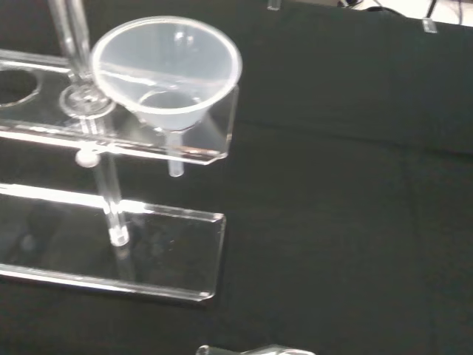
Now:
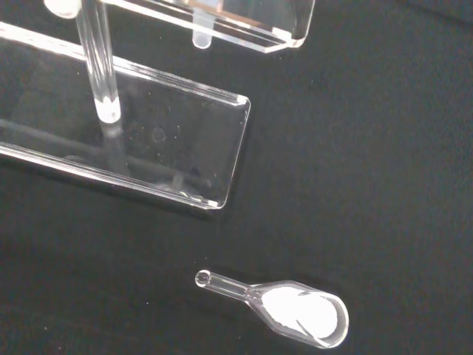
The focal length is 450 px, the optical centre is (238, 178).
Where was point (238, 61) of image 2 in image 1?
[213, 190]
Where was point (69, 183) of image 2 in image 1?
[91, 295]
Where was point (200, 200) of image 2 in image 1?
[194, 293]
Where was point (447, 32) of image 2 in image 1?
[368, 149]
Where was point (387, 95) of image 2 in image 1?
[330, 198]
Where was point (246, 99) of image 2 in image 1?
[222, 215]
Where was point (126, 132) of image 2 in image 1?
[132, 251]
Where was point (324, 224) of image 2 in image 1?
[295, 300]
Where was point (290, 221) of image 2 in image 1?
[268, 301]
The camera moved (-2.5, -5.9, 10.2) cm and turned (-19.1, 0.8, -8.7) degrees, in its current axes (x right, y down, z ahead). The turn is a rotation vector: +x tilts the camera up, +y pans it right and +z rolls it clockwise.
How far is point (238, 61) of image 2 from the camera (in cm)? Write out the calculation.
In image 1: (213, 190)
Lens distortion: small
Without the rotation = (213, 190) rotated by (19.1, -0.8, 8.7) degrees = (216, 31)
Shift in y = 31 - 61 = -30 px
Pixels from centre = 31 - 178 = -147 px
Depth = (focal length · move down - pixels from centre · move ahead) / shift = (450 · (-5.9) - (-147) · 10.2) / (-30) = (-2655 - (-1499.4)) / (-30) = -1155.6 / (-30) = 38.5 cm
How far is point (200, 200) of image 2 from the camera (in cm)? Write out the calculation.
In image 1: (194, 293)
Lens distortion: small
Without the rotation = (194, 293) rotated by (19.1, -0.8, 8.7) degrees = (184, 133)
Shift in y = 133 - 200 = -67 px
Pixels from centre = 133 - 178 = -45 px
Depth = (focal length · move down - pixels from centre · move ahead) / shift = (450 · (-5.9) - (-45) · 10.2) / (-67) = (-2655 - (-459)) / (-67) = -2196 / (-67) = 32.8 cm
